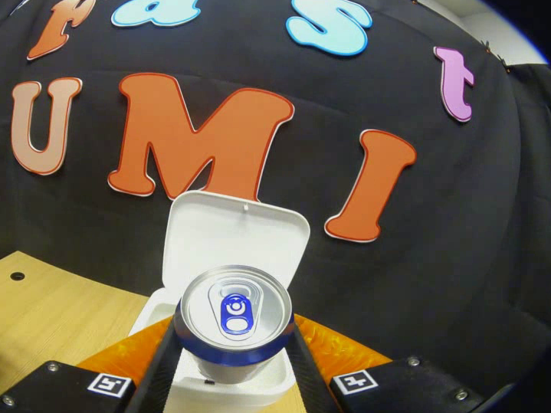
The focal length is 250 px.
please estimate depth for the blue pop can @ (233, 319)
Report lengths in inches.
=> 4.1
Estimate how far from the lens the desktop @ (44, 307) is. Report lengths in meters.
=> 0.352
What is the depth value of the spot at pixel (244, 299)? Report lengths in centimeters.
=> 11.2
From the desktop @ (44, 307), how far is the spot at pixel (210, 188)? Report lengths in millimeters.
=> 556
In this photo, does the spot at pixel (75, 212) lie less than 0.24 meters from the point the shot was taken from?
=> no
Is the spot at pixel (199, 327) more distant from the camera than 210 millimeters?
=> no
